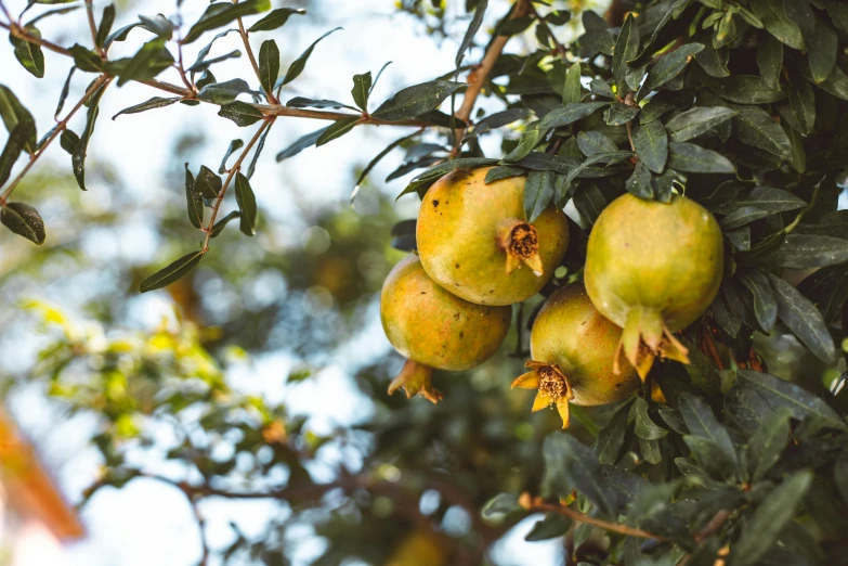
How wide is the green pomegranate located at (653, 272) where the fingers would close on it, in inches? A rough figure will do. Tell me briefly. It's about 3 inches across.
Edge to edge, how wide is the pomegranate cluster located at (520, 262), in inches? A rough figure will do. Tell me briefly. It measures about 7 inches.
